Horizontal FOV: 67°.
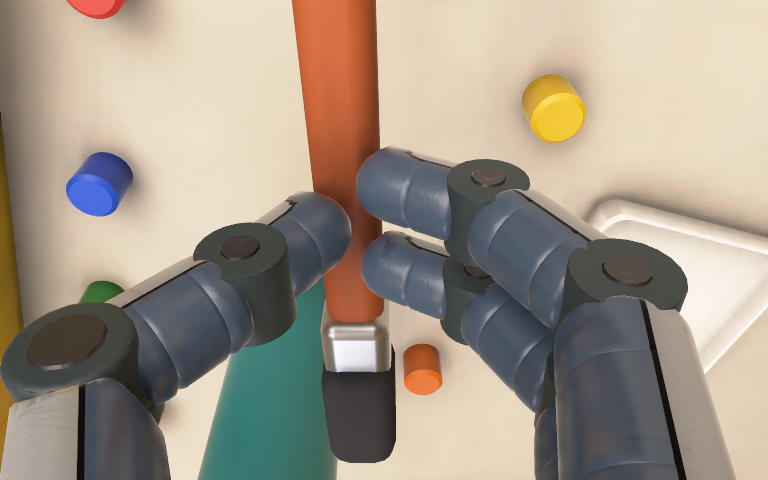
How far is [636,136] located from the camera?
0.26m

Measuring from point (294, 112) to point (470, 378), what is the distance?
201mm

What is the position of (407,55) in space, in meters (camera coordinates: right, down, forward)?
(0.010, -0.076, 0.239)

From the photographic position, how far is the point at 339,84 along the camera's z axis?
0.334 feet

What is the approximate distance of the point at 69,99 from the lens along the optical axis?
24.8 cm

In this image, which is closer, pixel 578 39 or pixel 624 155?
pixel 578 39

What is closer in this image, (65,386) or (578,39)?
(65,386)

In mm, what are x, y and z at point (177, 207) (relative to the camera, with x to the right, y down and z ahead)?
(-100, -16, 282)

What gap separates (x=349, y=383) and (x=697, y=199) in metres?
0.22

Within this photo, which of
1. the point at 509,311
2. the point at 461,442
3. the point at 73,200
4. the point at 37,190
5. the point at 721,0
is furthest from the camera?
the point at 461,442

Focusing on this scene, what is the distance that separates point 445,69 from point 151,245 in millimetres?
170

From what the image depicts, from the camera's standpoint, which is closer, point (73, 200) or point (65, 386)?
point (65, 386)

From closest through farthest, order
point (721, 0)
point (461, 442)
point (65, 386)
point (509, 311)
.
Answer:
point (65, 386) → point (509, 311) → point (721, 0) → point (461, 442)

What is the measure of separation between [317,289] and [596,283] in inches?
9.20

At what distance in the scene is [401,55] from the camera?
238 millimetres

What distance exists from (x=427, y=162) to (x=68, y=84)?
20.7cm

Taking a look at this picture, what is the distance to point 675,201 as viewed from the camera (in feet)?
0.93

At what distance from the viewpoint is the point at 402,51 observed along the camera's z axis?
0.24 meters

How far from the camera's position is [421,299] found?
11.0cm

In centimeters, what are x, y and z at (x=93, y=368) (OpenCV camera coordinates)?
(-3.7, 1.7, 7.5)

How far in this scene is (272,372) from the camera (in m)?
0.25

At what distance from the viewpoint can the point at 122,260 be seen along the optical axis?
0.30m

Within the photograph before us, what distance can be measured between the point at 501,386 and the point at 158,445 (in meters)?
0.32
